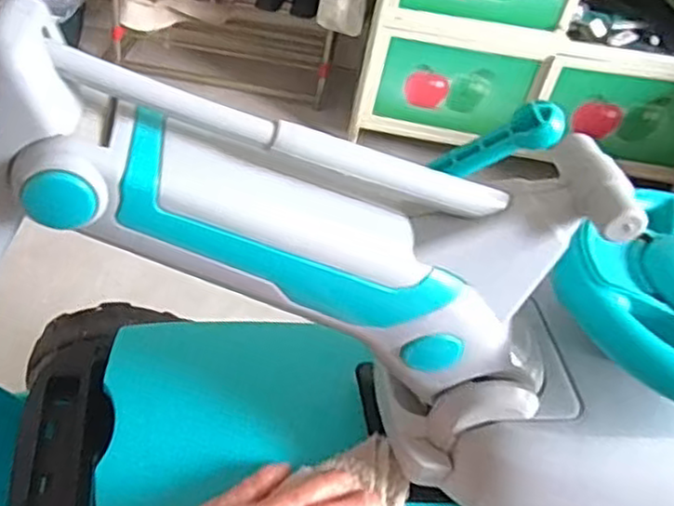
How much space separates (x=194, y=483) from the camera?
45.2cm

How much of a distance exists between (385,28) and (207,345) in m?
1.091

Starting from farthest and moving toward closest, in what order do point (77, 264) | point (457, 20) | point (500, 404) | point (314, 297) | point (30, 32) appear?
point (457, 20) > point (77, 264) > point (500, 404) > point (314, 297) > point (30, 32)

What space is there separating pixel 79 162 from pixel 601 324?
0.931 feet

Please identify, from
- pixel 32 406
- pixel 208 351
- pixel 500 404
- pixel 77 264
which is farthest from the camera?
pixel 77 264

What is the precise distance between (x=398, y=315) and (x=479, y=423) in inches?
3.94

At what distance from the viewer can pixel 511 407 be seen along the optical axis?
409 mm

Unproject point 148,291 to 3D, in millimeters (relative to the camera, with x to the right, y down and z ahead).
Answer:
(-361, 74, 1263)

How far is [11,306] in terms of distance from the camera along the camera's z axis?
1200 millimetres

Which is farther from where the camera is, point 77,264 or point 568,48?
point 568,48

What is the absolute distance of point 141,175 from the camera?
273mm

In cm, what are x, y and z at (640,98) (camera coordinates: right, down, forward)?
(60.9, -32.6, 150.8)

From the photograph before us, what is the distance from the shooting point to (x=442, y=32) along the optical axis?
1.442 m

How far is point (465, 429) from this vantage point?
16.17 inches

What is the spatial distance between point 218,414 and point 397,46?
1.140 m

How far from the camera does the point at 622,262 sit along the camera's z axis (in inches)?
16.11

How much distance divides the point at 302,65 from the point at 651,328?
1434 mm

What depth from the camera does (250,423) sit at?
50.1 centimetres

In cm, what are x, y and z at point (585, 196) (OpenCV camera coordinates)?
(11.2, -2.8, 34.1)

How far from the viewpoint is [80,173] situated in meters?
0.260

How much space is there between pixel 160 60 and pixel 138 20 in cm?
15.8

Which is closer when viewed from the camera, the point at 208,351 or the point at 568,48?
the point at 208,351

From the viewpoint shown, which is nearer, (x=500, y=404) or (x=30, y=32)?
(x=30, y=32)
